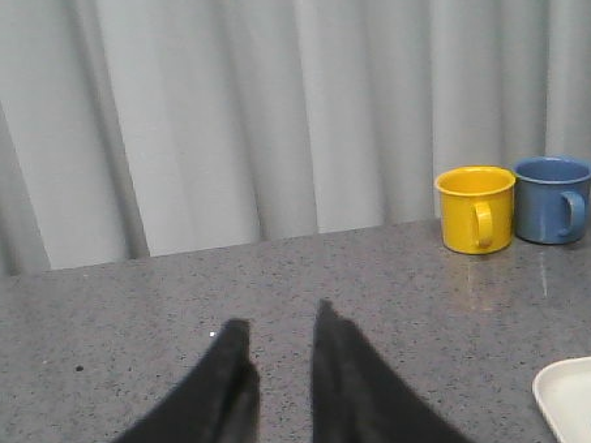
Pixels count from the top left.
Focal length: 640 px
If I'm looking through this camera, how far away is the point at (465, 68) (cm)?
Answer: 65.9 cm
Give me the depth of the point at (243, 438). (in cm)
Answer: 9.5 cm
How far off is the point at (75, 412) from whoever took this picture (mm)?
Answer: 495 mm
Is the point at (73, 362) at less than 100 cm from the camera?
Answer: yes
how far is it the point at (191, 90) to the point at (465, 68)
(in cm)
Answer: 28.4 cm
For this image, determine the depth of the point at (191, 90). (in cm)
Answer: 66.6 cm
